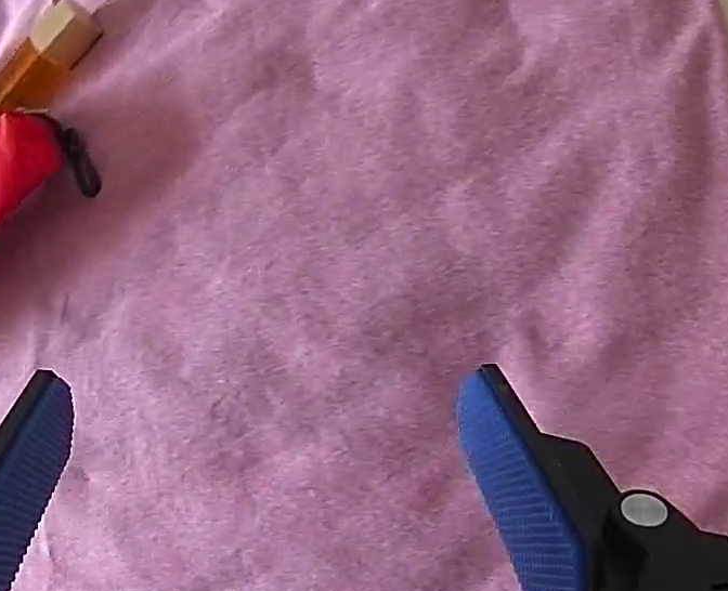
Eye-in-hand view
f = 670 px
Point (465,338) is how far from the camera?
Estimated at 0.28m.
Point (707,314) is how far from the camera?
Estimated at 0.25m.
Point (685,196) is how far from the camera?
Estimated at 0.26m.
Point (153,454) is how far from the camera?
Estimated at 0.31m.
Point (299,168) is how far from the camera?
Estimated at 0.31m.
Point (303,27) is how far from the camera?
Estimated at 0.33m.
